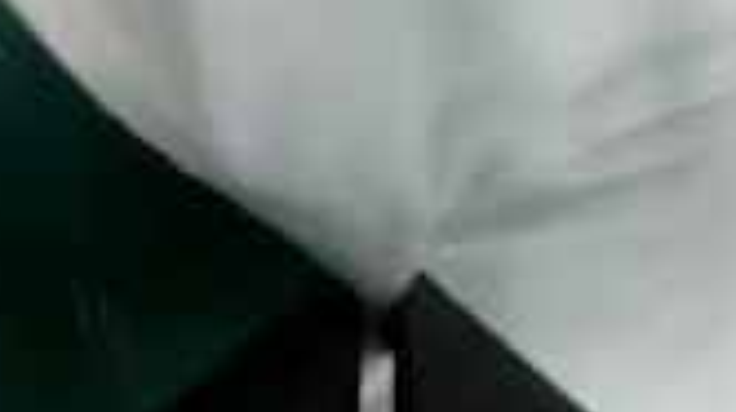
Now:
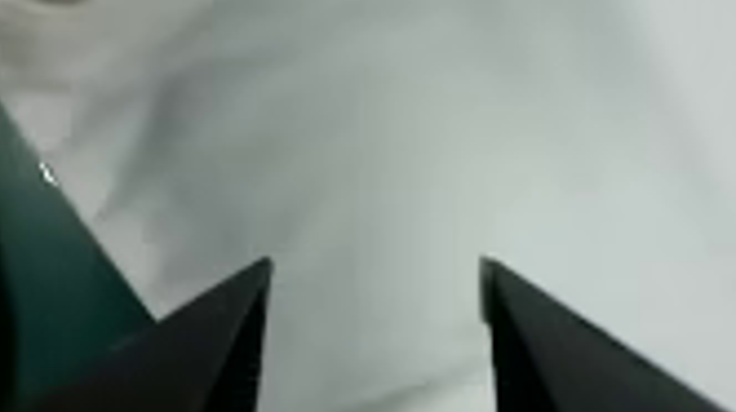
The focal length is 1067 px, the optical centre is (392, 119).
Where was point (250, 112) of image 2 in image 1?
out of view
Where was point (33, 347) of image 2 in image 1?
out of view
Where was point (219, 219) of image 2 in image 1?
out of view
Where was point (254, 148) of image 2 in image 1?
out of view
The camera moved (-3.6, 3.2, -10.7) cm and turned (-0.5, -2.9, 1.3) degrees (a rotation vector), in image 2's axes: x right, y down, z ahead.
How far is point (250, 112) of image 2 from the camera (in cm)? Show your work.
In image 1: out of view, so can't triangulate
Depth by eye ≈ 26.2 cm
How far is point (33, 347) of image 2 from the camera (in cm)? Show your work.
In image 1: out of view, so can't triangulate
Depth by eye ≈ 29.3 cm
